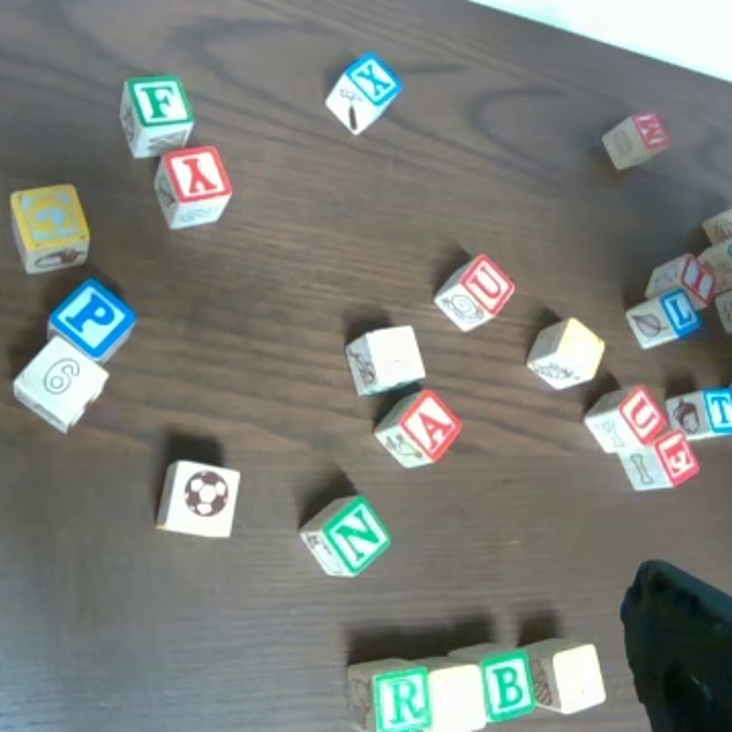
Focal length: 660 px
1. For a robot that picked up the pale block at (198,501), which way would it carry it to reach the yellow block at (47,216), left or right in the frame?
left
2. The yellow block at (47,216) narrower than 1 centimetre?
no
3. Moving the pale block at (198,501) toward the yellow block at (47,216): up or down, as seen in the picture?
up
